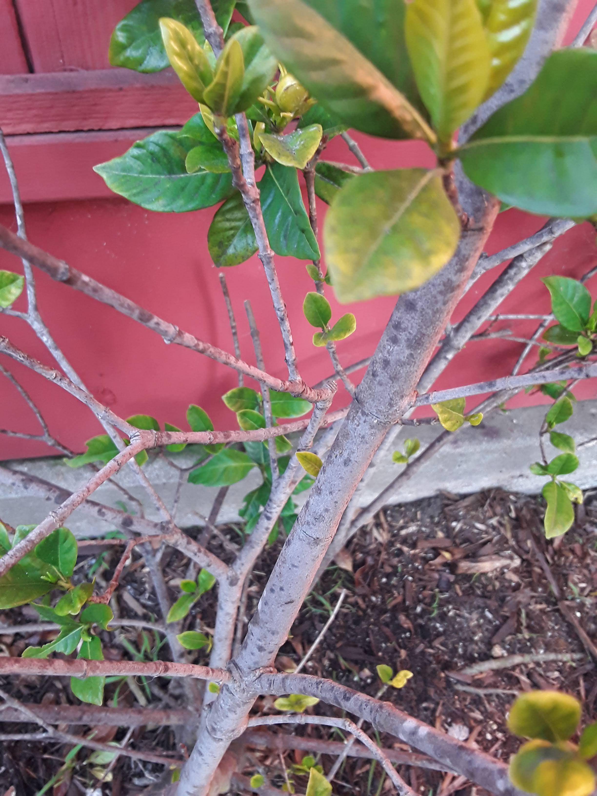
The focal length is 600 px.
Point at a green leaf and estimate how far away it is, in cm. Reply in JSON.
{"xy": [164, 176], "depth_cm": 37.3}
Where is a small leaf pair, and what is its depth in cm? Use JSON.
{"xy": [324, 317], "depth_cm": 36.8}
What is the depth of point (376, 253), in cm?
16.7
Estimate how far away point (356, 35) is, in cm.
17.5
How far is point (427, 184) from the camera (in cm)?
17.9
